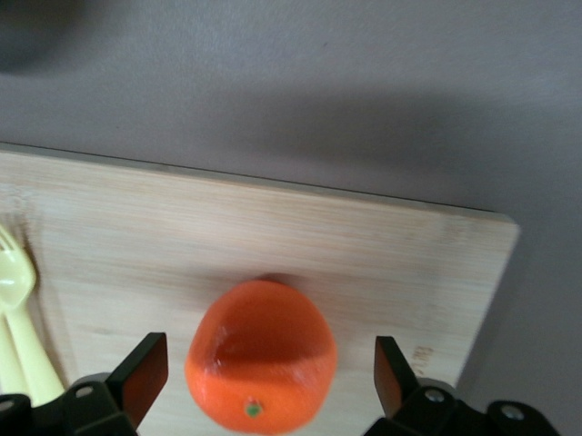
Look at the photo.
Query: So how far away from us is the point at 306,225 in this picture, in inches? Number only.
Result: 7.2
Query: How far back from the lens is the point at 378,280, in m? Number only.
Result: 0.193
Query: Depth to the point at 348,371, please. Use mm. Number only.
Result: 220
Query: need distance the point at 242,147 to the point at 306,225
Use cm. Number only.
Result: 5.3
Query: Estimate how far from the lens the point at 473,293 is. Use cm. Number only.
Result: 19.3
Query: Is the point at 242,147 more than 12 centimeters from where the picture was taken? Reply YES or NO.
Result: YES.
